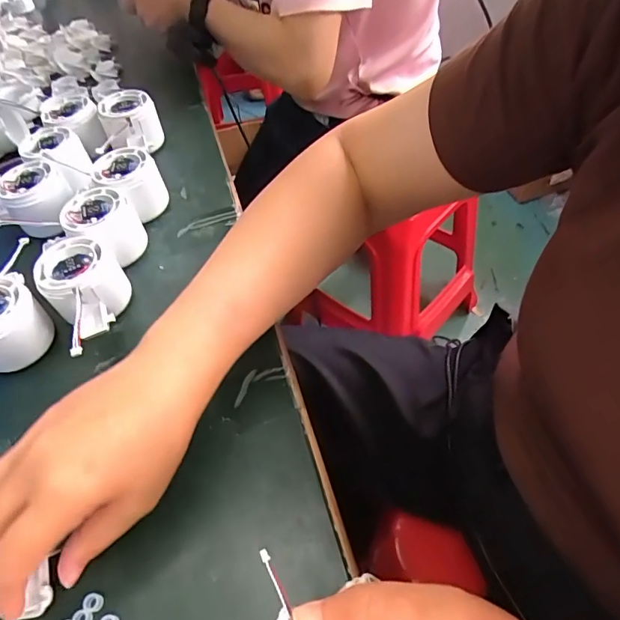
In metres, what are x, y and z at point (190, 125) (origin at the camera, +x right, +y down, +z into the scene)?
(-0.145, -0.225, 0.574)

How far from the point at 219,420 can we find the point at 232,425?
0.41 inches

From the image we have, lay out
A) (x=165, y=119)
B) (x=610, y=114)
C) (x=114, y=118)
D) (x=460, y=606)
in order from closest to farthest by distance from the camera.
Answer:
(x=460, y=606), (x=610, y=114), (x=114, y=118), (x=165, y=119)

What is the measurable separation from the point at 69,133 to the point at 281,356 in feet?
1.102

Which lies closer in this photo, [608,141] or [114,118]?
[608,141]

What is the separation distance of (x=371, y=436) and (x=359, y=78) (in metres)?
0.495

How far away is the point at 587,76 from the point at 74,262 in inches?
13.62

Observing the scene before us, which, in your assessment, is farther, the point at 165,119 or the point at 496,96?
the point at 165,119

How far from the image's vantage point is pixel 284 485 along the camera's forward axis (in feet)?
0.939

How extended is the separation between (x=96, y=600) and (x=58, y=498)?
0.275 ft

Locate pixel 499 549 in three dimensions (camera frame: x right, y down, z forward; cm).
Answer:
(19.1, 24.1, 47.5)

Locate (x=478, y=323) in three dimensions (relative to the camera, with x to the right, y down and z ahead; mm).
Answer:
(458, 36, 1286)

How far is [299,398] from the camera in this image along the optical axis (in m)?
0.322

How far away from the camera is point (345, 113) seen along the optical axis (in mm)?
734

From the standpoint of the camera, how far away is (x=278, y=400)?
32.5 cm

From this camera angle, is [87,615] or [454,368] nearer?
[87,615]

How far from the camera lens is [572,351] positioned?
0.252 metres

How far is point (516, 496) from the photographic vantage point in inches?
19.13

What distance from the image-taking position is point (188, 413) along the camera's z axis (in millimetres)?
263

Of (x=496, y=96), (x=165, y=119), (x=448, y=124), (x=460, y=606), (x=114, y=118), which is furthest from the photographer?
(x=165, y=119)

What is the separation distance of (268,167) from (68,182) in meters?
0.436

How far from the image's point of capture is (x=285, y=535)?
0.885 ft

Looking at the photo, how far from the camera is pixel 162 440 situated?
9.90 inches
